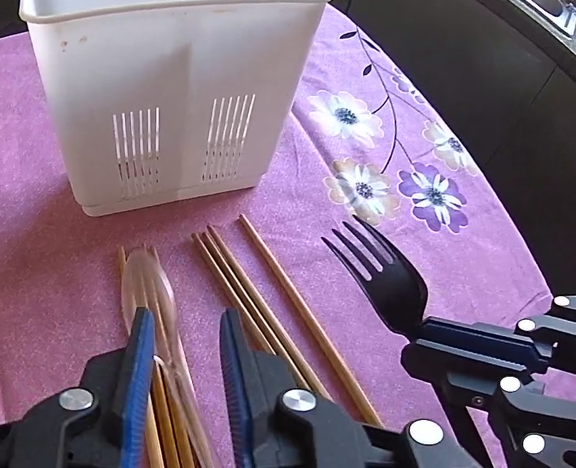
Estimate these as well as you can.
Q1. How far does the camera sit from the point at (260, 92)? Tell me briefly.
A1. Approximately 8.6 inches.

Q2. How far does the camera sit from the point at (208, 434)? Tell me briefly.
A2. Approximately 8.3 inches.

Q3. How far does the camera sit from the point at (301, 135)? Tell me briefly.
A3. Approximately 13.6 inches.

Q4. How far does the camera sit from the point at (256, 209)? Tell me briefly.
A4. Approximately 11.7 inches.

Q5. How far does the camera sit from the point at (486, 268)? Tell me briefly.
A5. Approximately 13.0 inches.

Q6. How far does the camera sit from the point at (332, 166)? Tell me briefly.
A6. Approximately 13.3 inches.

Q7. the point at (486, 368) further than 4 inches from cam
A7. yes

